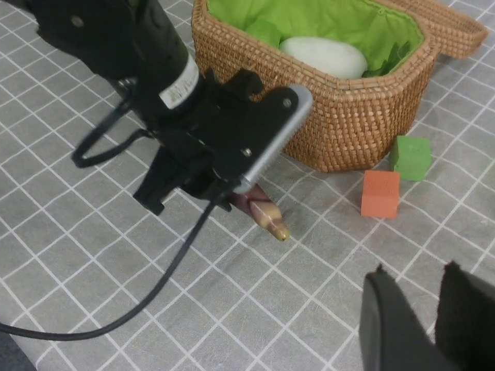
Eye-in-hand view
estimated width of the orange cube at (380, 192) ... 3.6 cm
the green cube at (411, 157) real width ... 4.9 cm
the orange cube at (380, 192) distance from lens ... 48.1 cm
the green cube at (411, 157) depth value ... 50.8 cm
